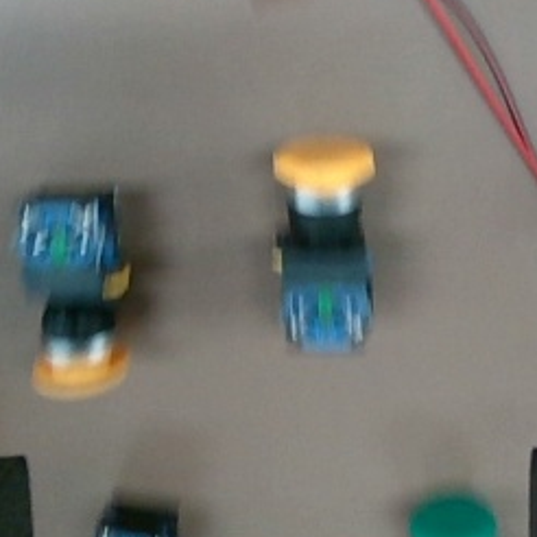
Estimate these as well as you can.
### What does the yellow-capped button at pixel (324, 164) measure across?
3.8 centimeters

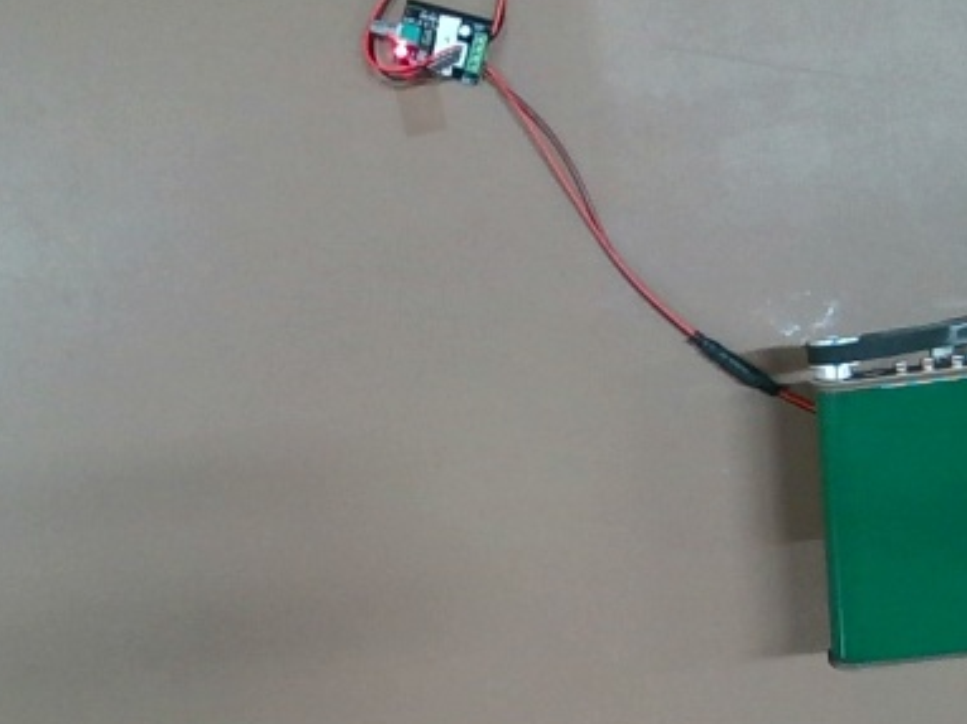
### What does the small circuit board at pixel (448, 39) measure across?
3.3 centimeters

